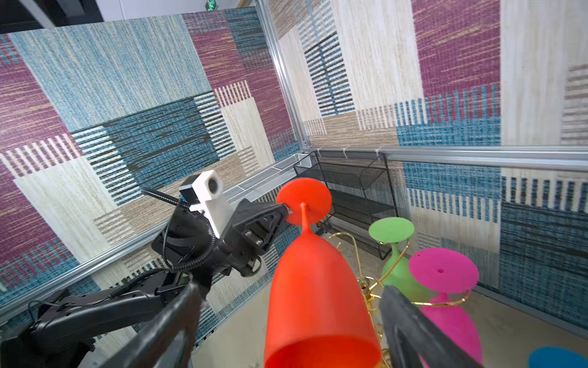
**Question:** Pixel <514, 357> closer than 30 centimeters to the lens?
**Answer:** nope

**Question:** closer one? pixel <62, 77> / pixel <354, 305>
**Answer:** pixel <354, 305>

**Question:** How far into the scene is pixel <118, 40>, counting from the camera in cm?
**Answer:** roughly 57.2 centimeters

**Question:** What depth would a depth sensor at the camera report for pixel <100, 124> in cm?
**Answer:** roughly 57.2 centimeters

